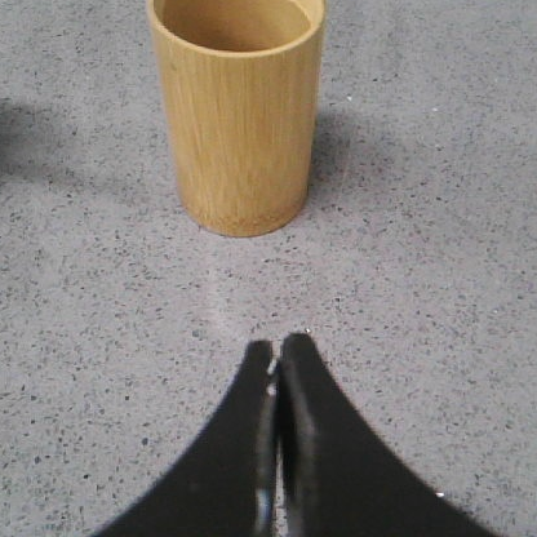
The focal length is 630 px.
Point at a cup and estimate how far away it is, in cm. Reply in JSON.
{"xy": [235, 17], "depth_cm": 33.3}
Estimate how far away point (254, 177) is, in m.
0.322
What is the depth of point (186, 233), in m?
0.365
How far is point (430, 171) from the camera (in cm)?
40.3
